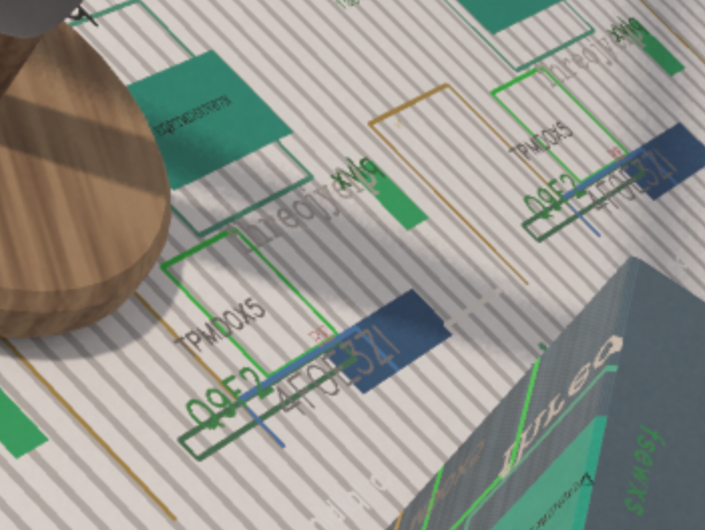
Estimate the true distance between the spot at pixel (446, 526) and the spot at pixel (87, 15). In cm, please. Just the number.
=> 37.0
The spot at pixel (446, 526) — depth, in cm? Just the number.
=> 28.5
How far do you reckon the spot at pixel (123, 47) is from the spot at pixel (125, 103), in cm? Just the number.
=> 4.3
